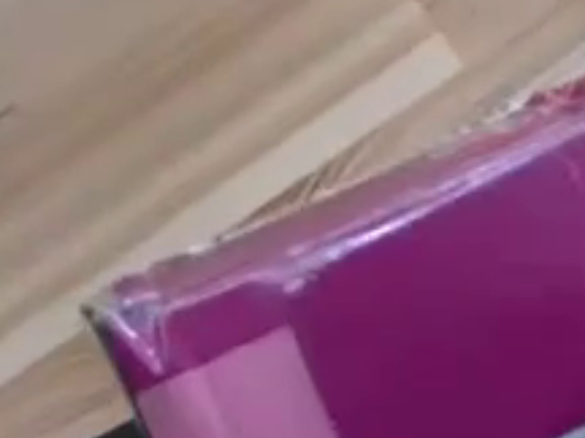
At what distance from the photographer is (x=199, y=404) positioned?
0.057 metres

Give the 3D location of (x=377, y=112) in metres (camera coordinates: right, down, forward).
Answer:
(0.018, -0.022, 0.184)

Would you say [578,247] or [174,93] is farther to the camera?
[174,93]

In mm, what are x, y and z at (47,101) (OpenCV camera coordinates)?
(-48, -23, 187)

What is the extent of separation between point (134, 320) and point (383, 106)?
132 millimetres

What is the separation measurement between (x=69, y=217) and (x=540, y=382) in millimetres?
144

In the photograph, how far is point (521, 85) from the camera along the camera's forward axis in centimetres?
18.4

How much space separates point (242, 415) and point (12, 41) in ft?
0.493

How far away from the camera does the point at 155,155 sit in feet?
0.606

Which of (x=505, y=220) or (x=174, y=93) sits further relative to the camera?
(x=174, y=93)

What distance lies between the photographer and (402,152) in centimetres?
18.3

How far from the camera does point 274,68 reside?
186 millimetres

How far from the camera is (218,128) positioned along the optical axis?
0.607 feet

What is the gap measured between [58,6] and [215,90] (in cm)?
3.6

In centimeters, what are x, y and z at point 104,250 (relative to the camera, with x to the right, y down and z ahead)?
(-3.7, 0.7, 18.3)

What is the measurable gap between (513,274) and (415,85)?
0.134 m

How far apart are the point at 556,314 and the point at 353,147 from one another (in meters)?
0.131

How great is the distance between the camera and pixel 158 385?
0.058m

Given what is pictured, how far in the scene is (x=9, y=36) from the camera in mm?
189

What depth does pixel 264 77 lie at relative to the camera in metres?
0.186

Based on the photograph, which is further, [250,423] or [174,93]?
[174,93]
